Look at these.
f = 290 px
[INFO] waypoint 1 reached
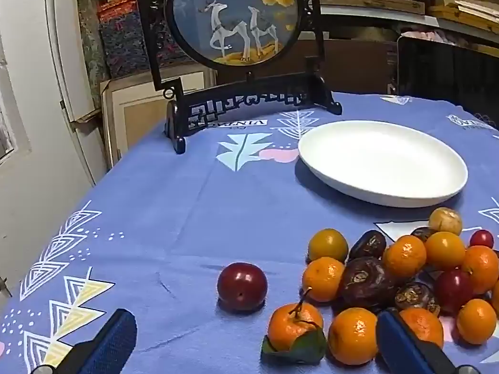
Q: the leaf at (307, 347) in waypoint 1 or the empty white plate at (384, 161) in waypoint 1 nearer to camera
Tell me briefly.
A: The leaf is nearer the lens.
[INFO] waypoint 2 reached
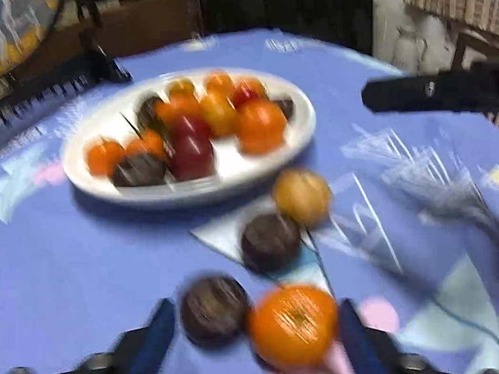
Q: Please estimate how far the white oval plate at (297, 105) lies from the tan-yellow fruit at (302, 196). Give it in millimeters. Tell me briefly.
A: Straight line: 144 mm.
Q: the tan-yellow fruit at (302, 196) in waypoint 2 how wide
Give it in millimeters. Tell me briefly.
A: Around 44 mm across.
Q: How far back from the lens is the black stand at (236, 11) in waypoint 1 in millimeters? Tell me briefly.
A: Around 486 mm.
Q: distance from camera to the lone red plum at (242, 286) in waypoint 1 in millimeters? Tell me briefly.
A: The depth is 229 mm.
